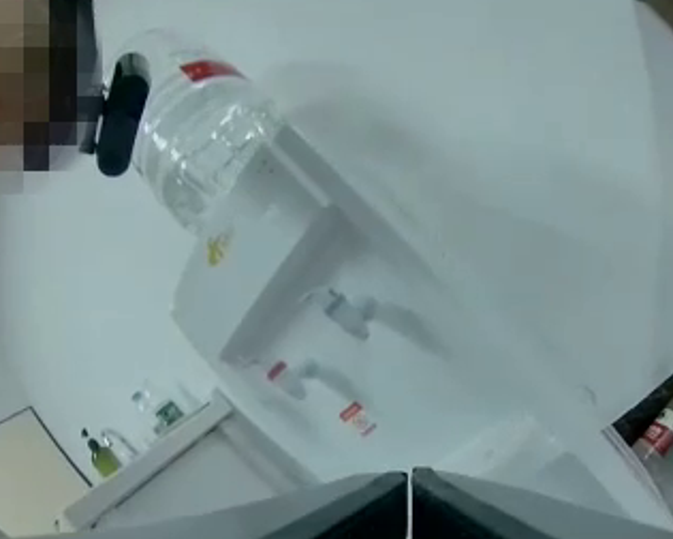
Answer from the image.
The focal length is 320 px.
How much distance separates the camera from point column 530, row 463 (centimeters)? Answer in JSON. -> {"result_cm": 25.2}
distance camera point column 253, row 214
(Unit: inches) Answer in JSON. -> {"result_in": 13.5}
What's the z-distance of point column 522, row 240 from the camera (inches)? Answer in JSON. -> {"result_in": 20.9}
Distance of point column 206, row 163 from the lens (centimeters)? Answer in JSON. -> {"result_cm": 44.7}
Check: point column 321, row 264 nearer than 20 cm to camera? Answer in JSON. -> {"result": false}
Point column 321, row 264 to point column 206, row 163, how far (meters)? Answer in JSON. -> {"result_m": 0.246}
